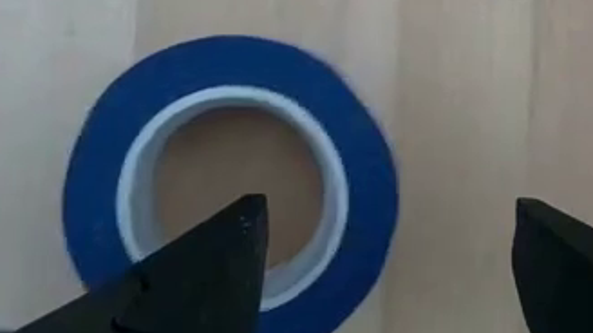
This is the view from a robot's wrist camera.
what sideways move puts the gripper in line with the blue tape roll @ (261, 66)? Left by 0.9 in
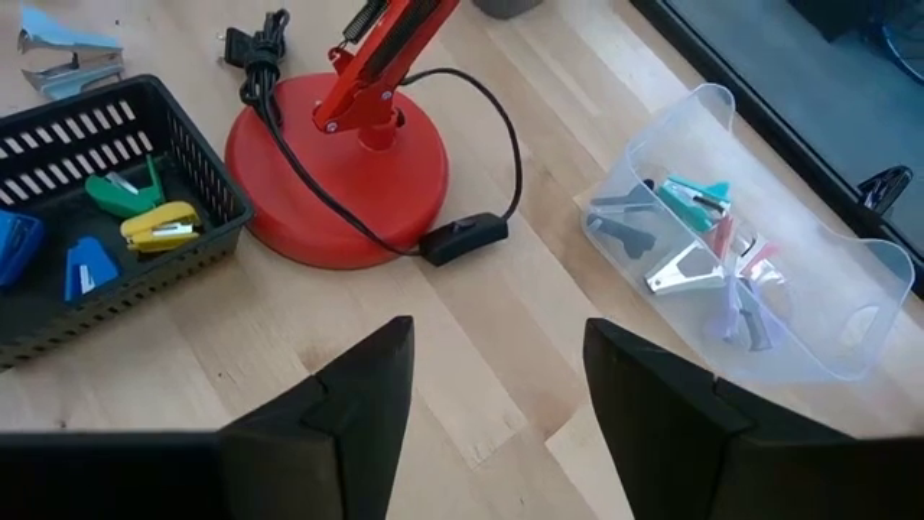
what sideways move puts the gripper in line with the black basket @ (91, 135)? Left by 8.7 in
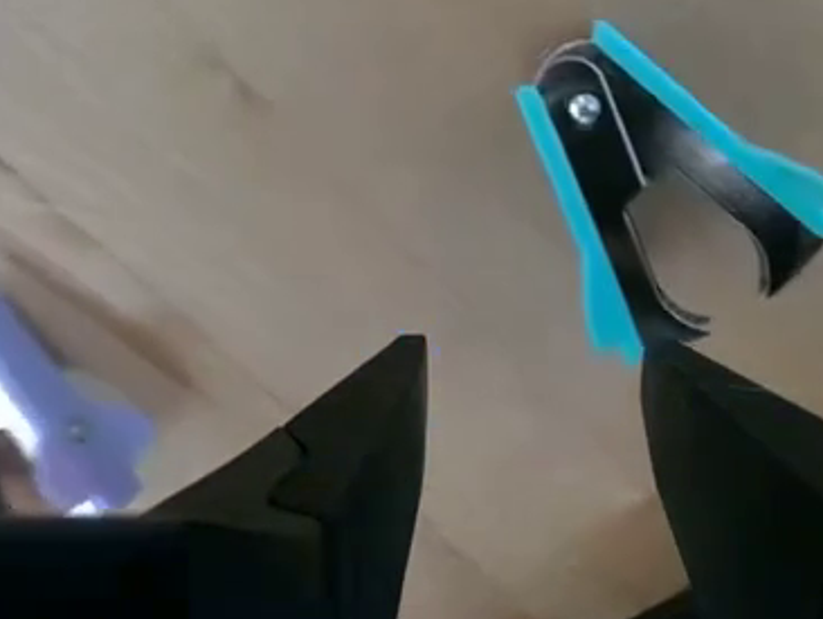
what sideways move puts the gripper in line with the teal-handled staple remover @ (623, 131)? Right by 0.6 in
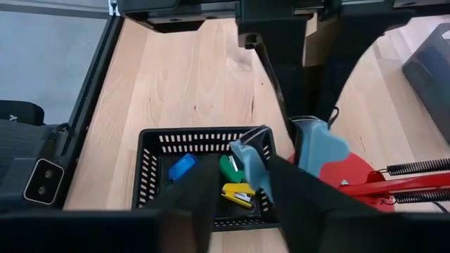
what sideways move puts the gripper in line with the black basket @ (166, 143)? Left by 3.2 in
